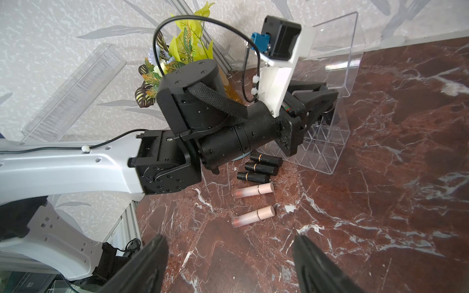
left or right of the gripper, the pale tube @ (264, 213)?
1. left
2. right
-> 2.
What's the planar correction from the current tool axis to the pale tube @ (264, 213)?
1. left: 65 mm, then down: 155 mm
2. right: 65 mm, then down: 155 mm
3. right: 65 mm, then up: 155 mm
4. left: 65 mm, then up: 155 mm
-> 2.
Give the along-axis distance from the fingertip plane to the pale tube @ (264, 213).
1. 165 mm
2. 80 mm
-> 1.
